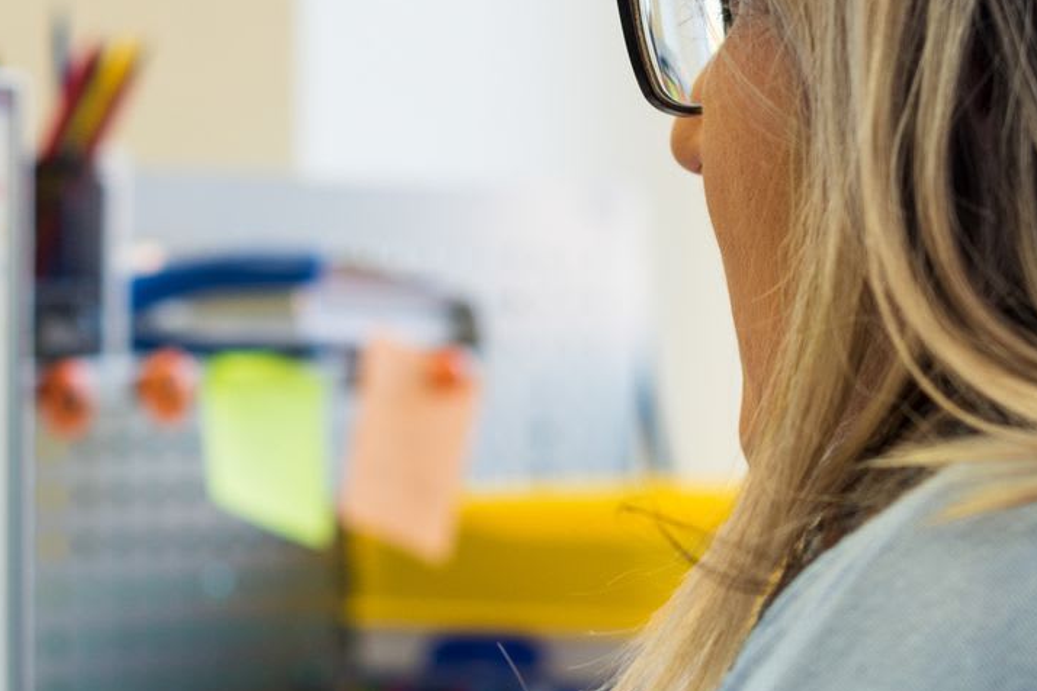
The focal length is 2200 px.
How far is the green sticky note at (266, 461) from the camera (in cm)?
117.5
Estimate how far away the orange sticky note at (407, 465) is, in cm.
120.1
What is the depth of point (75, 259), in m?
1.109
